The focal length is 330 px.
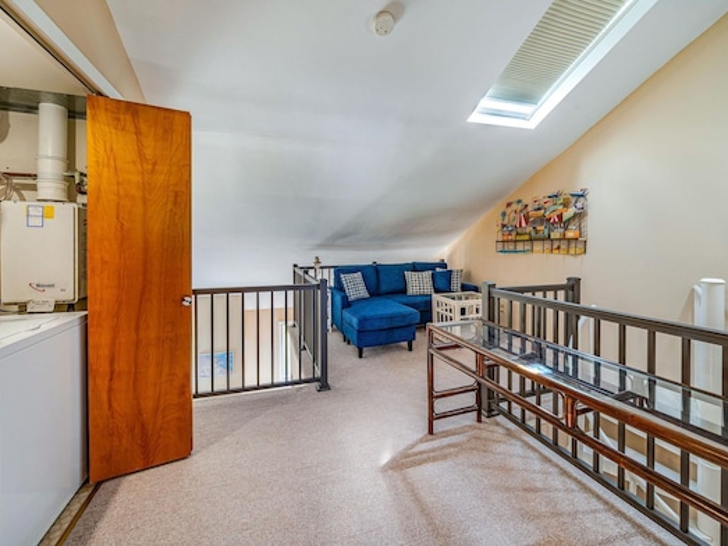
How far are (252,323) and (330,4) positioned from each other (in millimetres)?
4909

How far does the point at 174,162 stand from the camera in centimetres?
190

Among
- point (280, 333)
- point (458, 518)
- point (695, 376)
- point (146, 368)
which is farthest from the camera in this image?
point (280, 333)

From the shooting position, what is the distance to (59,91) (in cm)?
179

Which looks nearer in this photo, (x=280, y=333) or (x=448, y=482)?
(x=448, y=482)

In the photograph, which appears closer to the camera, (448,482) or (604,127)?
(448,482)

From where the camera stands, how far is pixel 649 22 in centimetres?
252

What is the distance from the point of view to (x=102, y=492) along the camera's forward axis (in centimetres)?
174

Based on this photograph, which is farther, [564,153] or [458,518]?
[564,153]

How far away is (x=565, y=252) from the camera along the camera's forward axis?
3853 millimetres

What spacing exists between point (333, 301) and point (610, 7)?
404 centimetres

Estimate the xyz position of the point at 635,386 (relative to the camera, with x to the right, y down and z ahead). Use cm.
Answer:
(137, 57, 166)

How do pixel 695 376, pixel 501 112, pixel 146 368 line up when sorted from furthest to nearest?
pixel 501 112 > pixel 695 376 > pixel 146 368

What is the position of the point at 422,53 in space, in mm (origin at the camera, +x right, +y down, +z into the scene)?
(426, -1610, 2402)

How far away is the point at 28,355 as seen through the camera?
139cm

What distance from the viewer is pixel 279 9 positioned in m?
2.01

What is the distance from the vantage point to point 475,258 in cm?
555

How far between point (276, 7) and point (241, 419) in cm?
282

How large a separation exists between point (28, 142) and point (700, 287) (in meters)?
4.80

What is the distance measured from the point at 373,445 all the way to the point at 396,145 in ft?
9.06

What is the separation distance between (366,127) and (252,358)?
4.36 meters

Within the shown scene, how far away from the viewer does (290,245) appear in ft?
16.7

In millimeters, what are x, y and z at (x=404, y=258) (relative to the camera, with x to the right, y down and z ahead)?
(757, -277, 6197)
